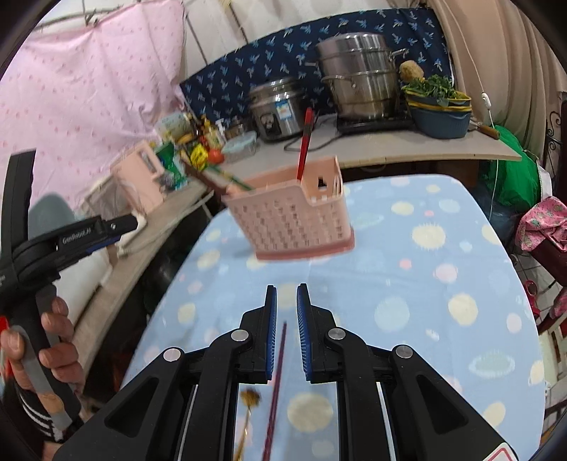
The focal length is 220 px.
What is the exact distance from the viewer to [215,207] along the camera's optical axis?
0.837 meters

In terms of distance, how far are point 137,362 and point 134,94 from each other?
44.46 inches

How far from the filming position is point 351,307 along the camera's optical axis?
10.89 inches

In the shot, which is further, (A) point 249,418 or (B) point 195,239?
(B) point 195,239

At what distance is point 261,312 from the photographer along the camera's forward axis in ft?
0.312

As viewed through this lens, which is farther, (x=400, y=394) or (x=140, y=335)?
(x=140, y=335)

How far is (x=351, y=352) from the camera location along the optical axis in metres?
0.066

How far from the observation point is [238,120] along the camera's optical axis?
100.5 centimetres

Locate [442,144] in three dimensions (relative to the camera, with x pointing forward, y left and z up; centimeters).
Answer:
(47.9, -46.2, 27.6)

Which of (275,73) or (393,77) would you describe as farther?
(275,73)

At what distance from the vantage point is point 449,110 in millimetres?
406

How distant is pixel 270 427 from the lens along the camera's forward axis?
185mm

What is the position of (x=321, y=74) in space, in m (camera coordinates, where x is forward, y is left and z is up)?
(0.626, -0.134, 0.594)

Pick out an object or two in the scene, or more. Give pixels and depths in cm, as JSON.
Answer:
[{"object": "dark chopstick", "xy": [278, 372], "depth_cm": 24.2}, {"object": "small gold-headed utensil", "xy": [249, 401], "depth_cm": 21.6}]

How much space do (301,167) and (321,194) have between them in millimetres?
63

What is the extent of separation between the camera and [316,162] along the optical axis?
1.056 ft

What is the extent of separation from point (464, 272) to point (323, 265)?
0.756 ft

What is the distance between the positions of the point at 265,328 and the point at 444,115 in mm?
694
